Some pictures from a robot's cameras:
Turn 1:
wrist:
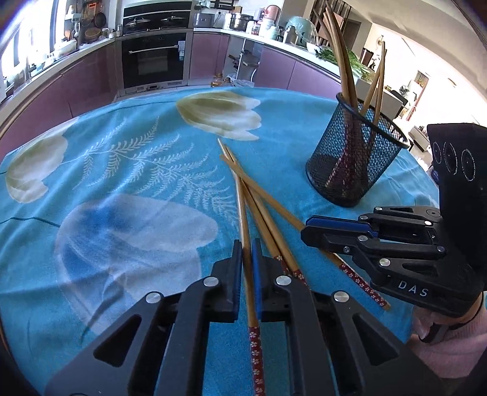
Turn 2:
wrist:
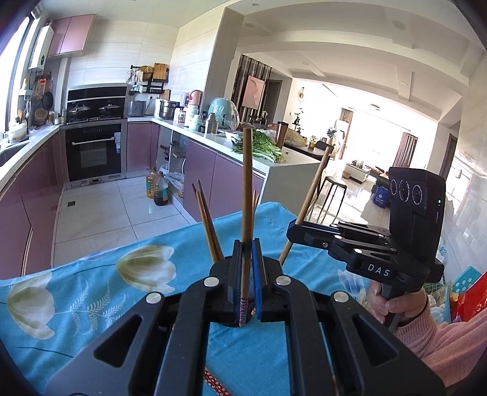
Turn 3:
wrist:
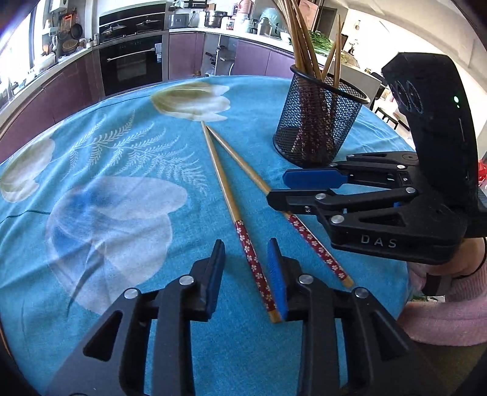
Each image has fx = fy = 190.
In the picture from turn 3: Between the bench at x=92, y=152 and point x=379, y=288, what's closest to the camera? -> point x=379, y=288
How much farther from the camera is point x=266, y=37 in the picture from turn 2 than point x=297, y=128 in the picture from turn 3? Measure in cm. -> 185 cm
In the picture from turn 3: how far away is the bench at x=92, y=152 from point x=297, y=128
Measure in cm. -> 23 cm
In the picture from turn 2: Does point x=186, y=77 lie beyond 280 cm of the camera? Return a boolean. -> false
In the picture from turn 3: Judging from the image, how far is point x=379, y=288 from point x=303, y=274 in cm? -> 11 cm
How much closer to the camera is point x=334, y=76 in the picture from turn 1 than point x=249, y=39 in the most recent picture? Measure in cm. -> 23 cm
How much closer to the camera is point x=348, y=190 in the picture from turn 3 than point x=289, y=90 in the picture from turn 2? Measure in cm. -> 382 cm
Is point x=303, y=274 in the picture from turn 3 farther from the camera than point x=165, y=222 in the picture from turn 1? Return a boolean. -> false
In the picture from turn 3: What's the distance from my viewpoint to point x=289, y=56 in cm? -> 72 cm
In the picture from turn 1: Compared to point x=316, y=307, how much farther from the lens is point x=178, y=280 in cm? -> 5 cm
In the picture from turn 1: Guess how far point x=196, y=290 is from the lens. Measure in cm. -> 7 cm
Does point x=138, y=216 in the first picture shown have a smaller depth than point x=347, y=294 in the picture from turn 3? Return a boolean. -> false
